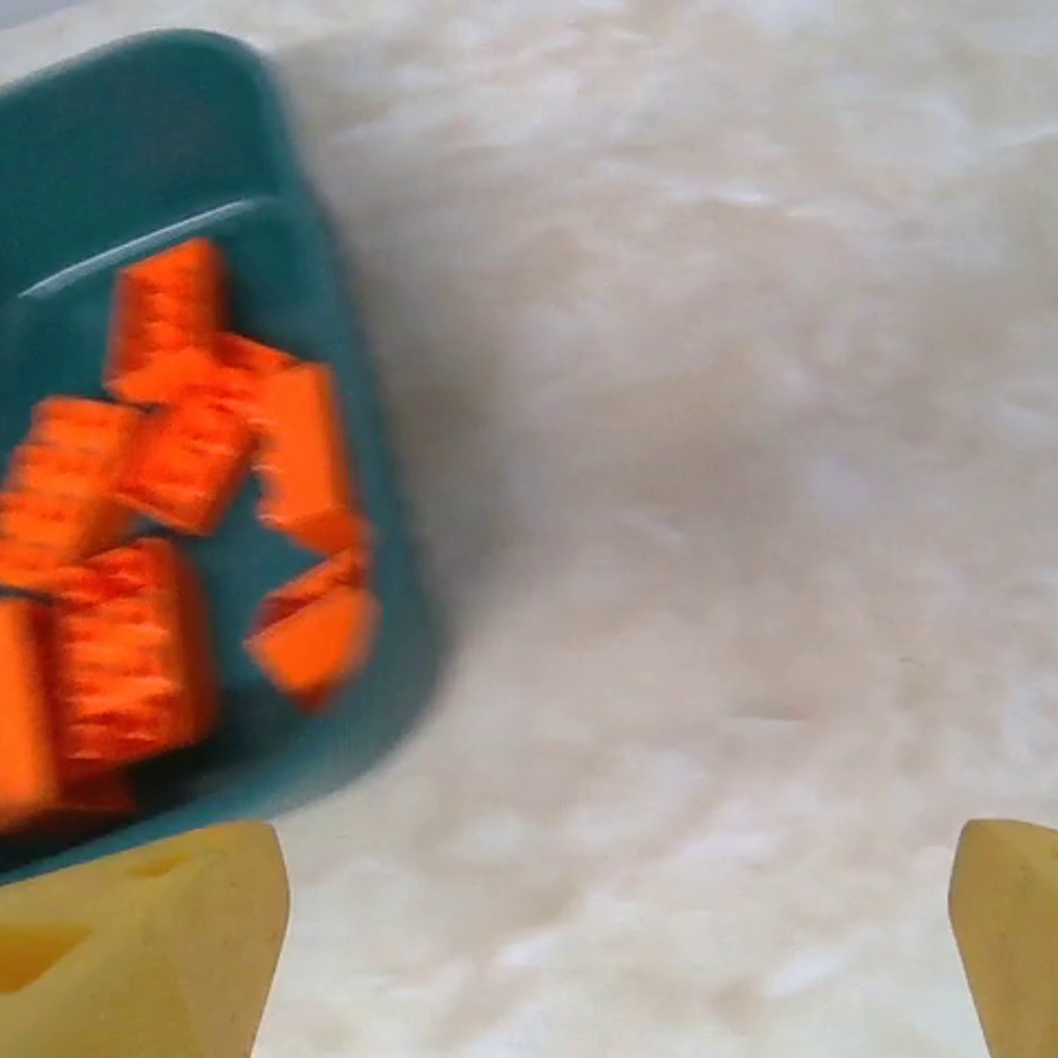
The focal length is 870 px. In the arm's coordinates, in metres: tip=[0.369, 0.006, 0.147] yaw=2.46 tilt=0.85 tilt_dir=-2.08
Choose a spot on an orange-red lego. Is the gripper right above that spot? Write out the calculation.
Orange-red lego: at (56, 512)
Spot straight below the gripper: (719, 879)
Error right in the image ≈ -0.192 m
Error up in the image ≈ 0.104 m
Image right, in the arm's axes = (cos(yaw), sin(yaw)) = (cos(2.46), sin(2.46)) = (-0.777, 0.630)
Image up, in the arm's axes = (-sin(yaw), cos(yaw)) = (-0.630, -0.777)
Move = error right * image right + error up * image up = -0.192 * (-0.777, 0.630) + 0.104 * (-0.630, -0.777) = (0.084, -0.202) m
Goal = tip + move = (0.369, 0.006) + (0.084, -0.202) = (0.453, -0.196) m
Distance to move = sqrt(0.084^2 + (-0.202)^2) = 0.219 m
Lined up (within 0.02 m)? 0.219 >= 0.02, so no
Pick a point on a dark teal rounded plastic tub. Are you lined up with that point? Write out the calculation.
Dark teal rounded plastic tub: at (144, 144)
Spot straight below the gripper: (719, 879)
Error right in the image ≈ -0.174 m
Error up in the image ≈ 0.227 m
Image right, in the arm's axes = (cos(yaw), sin(yaw)) = (cos(2.46), sin(2.46)) = (-0.777, 0.630)
Image up, in the arm's axes = (-sin(yaw), cos(yaw)) = (-0.630, -0.777)
Move = error right * image right + error up * image up = -0.174 * (-0.777, 0.630) + 0.227 * (-0.630, -0.777) = (-0.008, -0.286) m
Goal = tip + move = (0.369, 0.006) + (-0.008, -0.286) = (0.361, -0.280) m
Distance to move = sqrt((-0.008)^2 + (-0.286)^2) = 0.286 m
Lined up (within 0.02 m)? 0.286 >= 0.02, so no
